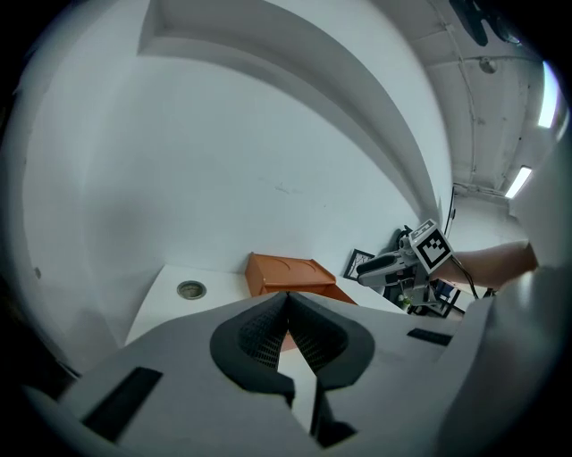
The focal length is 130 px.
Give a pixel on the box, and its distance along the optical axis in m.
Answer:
(291,272), 0.402 m

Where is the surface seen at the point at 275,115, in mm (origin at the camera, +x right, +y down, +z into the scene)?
(-38, -336, 328)

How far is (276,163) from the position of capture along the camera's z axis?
1.228 ft

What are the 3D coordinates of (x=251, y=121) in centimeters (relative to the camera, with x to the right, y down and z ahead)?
(-10.3, -29.8, 30.9)

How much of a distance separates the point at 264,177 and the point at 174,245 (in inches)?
12.81

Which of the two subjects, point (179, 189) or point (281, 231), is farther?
point (281, 231)

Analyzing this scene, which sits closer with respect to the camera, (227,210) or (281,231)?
(227,210)

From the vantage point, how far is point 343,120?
0.425m

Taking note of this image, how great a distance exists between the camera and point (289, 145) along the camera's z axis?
1.222 ft

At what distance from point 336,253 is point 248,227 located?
419 mm

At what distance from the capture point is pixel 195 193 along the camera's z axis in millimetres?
306

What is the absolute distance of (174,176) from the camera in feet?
0.890

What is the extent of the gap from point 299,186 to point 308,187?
0.035 m

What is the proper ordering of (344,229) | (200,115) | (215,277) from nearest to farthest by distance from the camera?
(200,115) → (215,277) → (344,229)

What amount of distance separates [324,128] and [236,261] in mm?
549

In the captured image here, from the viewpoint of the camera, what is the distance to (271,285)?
1.035 ft

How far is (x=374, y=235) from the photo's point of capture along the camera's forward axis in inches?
28.37

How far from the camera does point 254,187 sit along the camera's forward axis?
369 mm
